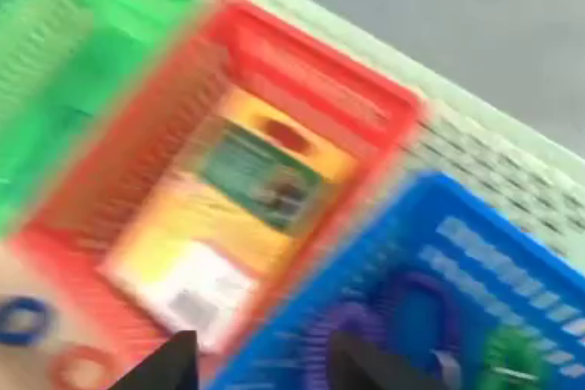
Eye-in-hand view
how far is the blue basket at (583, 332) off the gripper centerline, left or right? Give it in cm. Estimate: 11.4 cm right.
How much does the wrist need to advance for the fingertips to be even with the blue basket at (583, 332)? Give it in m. That'd be 0.056 m.
